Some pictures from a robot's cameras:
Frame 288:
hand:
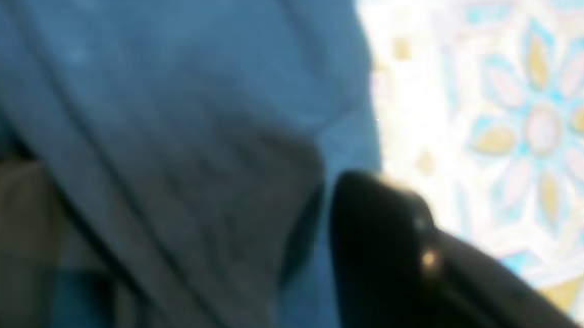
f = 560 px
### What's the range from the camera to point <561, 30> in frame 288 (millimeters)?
200

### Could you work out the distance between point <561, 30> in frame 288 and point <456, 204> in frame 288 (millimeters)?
79

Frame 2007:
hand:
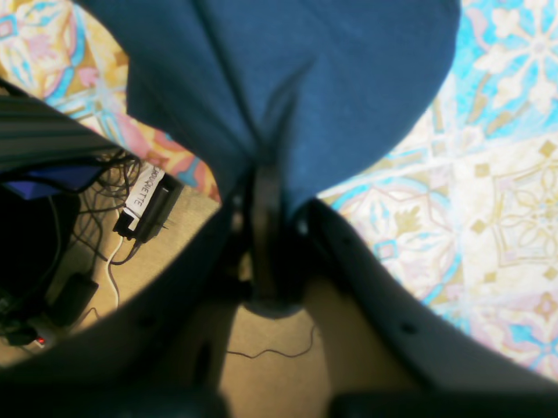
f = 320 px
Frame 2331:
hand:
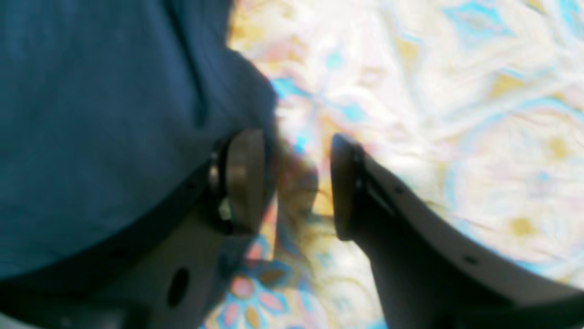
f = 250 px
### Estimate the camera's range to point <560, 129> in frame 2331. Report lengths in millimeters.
120

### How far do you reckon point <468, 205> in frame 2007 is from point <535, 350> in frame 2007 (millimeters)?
112

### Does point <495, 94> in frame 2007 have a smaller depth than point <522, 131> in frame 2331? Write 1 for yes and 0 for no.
0

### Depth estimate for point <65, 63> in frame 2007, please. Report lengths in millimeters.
173

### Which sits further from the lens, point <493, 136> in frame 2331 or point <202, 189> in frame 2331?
point <493, 136> in frame 2331

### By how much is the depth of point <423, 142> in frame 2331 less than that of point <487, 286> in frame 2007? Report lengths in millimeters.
62

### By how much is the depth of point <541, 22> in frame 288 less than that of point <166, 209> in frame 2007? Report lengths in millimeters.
768

